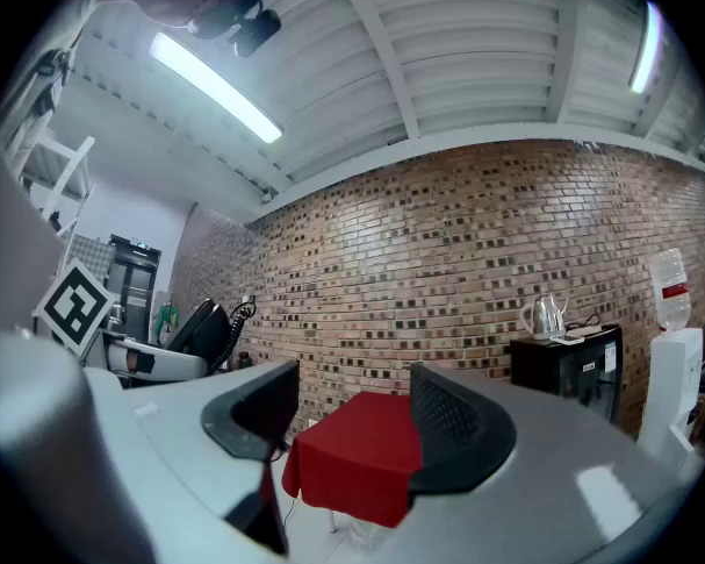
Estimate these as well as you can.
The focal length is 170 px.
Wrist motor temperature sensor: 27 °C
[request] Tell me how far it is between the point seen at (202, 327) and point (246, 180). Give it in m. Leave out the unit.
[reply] 2.44
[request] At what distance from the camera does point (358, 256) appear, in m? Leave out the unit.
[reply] 1.23
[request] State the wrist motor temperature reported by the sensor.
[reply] The wrist motor temperature is 27 °C.
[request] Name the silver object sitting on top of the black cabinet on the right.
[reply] A metal kettle.
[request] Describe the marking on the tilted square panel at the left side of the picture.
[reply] It has a black-and-white blocky pattern like a fiducial marker, with a white border.
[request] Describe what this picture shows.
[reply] A wide-angle view past two dark gripper fingers shows a room with a brick wall, a table draped in red cloth, a kettle on a black cabinet and a water dispenser under a white ceiling.
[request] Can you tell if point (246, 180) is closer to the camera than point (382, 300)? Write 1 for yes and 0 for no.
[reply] 0
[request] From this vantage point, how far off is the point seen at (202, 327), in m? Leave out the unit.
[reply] 0.17
